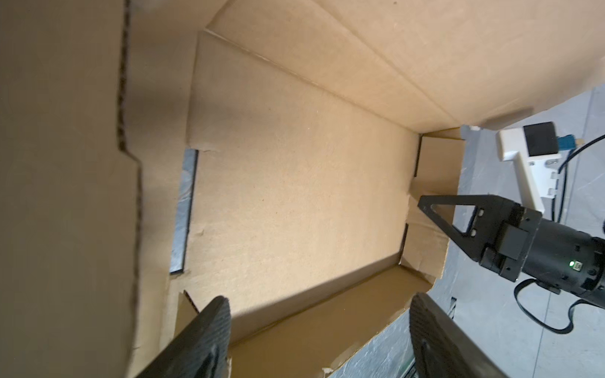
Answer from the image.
The range from the camera to pixel (270, 357) is 15.7 centimeters.
Measured from the camera, pixel (475, 6) is 8.8 centimeters away.
The distance between the camera and pixel (260, 145) comes out to 14.3 centimeters.
The distance from pixel (538, 78) to pixel (562, 244) is 15.1 centimeters.
Measured point to point, pixel (475, 6) and pixel (449, 35) are 1.9 centimeters apart.
Pixel (587, 138) sits 46.7 centimeters from the camera.
Straight-line distance, pixel (587, 138) to pixel (260, 145): 70.3 centimeters.
